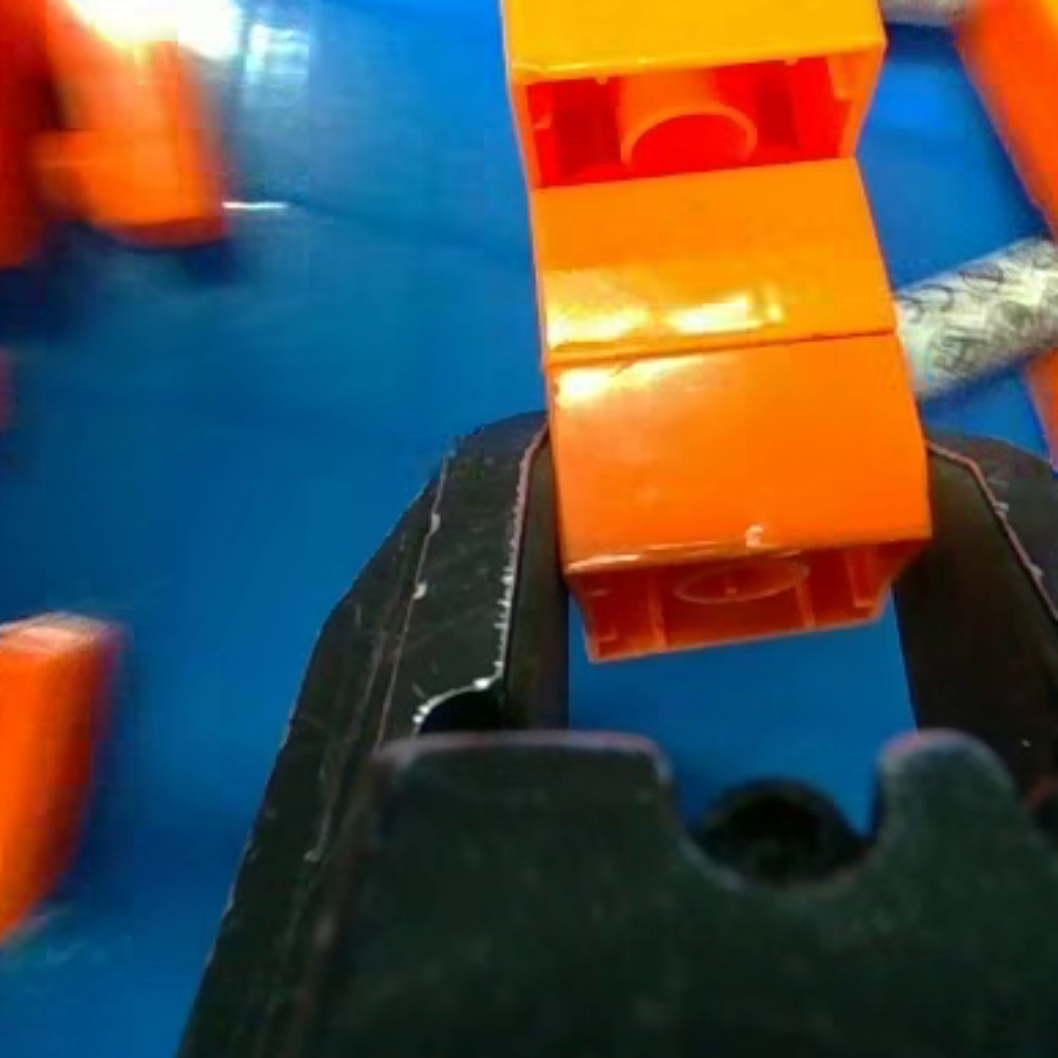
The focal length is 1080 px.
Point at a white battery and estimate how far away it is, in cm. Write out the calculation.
Position in the image: (977, 318)
Opposite edges: (972, 264), (1012, 365)
Span in the image = sqrt((1012 - 972)**2 + (365 - 264)**2) = 109 px
True span ~ 1.4 cm
Distance = focal length * true span / span in the image = 1080 * 1.4 / 109 = 13.9 cm
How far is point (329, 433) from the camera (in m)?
0.124
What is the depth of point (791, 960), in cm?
4.9
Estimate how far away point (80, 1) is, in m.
0.112
